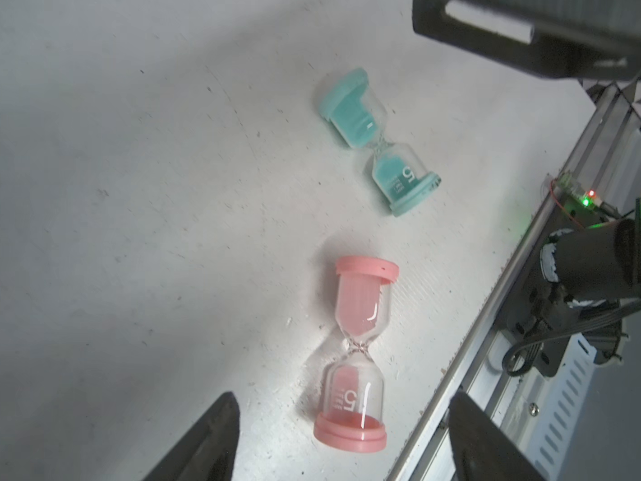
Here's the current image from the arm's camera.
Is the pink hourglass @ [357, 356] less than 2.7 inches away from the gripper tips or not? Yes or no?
no
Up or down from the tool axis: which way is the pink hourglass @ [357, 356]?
down
